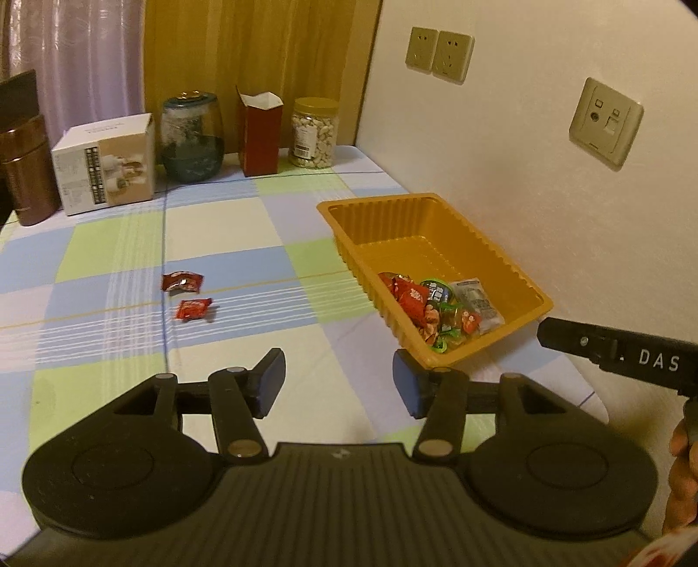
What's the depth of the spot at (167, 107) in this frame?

46.2 cm

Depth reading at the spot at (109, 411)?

6.3 cm

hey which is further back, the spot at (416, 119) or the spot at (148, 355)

the spot at (416, 119)

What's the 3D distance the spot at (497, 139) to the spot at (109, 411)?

52.1 cm

